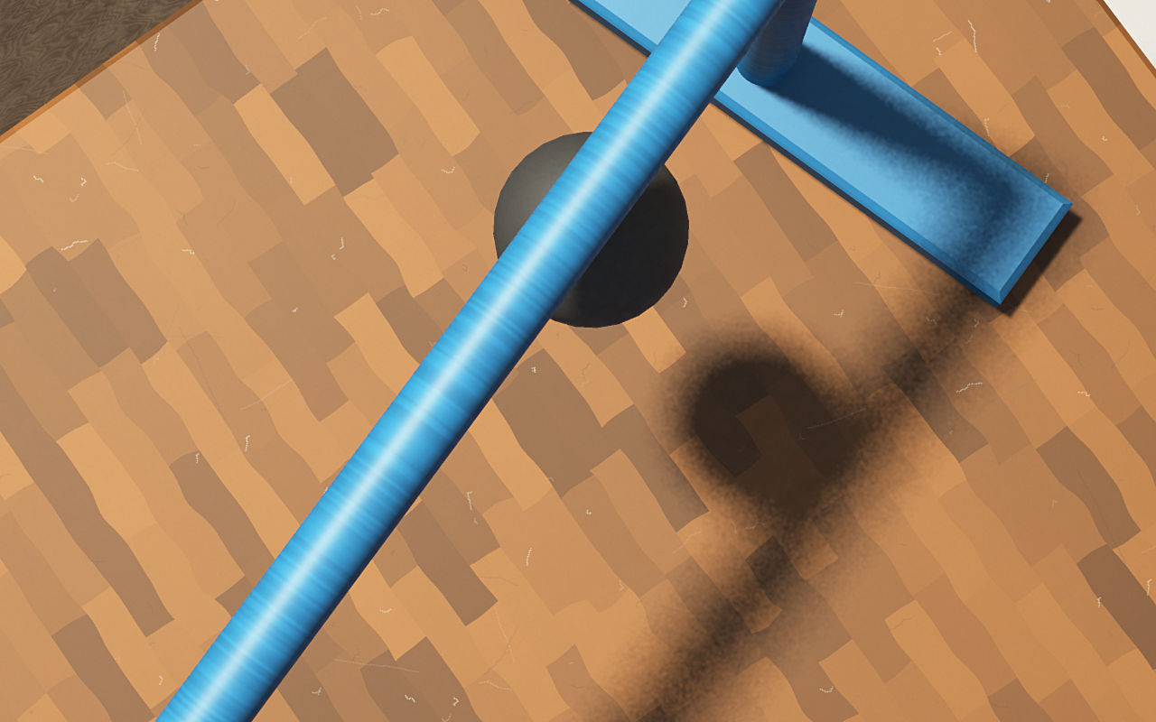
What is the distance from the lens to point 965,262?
0.739 metres

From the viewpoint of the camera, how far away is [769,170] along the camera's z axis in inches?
29.68

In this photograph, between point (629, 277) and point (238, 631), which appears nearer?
point (238, 631)

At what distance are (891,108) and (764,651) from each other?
13.3 cm

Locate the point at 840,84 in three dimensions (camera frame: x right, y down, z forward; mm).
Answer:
(63, -66, 744)

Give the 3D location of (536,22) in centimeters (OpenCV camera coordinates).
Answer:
(-1.0, -8.2, 75.8)

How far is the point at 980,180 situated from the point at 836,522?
88mm

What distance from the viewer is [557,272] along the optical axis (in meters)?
0.583

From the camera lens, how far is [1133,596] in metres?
0.743

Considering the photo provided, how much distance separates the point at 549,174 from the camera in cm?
61.9

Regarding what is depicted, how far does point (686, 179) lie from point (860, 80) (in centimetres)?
4.8

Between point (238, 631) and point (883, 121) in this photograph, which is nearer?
point (238, 631)

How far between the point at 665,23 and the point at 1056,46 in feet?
0.315

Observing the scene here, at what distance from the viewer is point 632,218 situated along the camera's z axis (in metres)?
0.615

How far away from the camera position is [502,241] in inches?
24.61

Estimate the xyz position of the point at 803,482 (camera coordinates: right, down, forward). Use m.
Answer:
(0.054, 0.029, 0.746)

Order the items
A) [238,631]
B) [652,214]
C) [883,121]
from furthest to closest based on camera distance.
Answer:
[883,121]
[652,214]
[238,631]

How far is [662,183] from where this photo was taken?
62.2 cm

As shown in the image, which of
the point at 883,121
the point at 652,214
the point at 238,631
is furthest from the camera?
the point at 883,121

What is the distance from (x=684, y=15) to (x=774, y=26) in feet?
0.295

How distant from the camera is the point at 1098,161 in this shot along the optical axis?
2.474 feet

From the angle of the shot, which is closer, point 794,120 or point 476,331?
point 476,331

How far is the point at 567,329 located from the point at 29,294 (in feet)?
0.426
